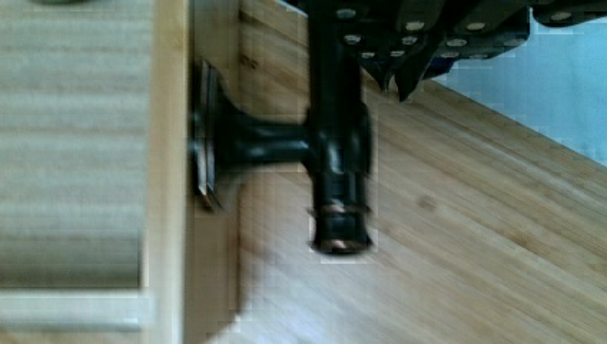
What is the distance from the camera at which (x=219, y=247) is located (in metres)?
0.186

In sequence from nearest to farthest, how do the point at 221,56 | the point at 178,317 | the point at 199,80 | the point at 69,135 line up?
the point at 178,317 → the point at 199,80 → the point at 221,56 → the point at 69,135

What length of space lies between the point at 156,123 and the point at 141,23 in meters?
0.128

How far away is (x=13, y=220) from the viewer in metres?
0.224

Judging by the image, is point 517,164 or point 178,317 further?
point 517,164

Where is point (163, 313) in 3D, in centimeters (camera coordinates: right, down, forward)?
(-4.3, 4.3, 13.0)

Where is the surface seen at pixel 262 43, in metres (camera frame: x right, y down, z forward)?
(-0.027, -0.071, 0.253)

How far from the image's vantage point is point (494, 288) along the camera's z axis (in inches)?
8.90

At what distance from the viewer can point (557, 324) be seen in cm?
22.3

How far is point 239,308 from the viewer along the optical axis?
0.742 ft

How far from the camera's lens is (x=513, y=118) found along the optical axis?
253 mm

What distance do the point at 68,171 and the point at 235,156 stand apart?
0.395 feet

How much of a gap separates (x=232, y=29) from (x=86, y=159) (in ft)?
0.332

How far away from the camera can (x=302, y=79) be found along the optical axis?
249mm

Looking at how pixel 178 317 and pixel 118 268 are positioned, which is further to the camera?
pixel 118 268

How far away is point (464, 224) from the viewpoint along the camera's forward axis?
0.232 meters

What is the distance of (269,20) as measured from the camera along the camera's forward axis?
255 mm

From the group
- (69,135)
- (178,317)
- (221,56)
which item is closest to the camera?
(178,317)

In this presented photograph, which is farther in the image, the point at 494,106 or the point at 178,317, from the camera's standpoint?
the point at 494,106

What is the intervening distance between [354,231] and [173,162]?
0.067 m

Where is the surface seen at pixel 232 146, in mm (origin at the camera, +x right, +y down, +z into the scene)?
(-28, -7, 157)

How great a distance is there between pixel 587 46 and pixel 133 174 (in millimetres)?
267

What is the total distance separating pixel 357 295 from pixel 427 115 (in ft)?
0.342
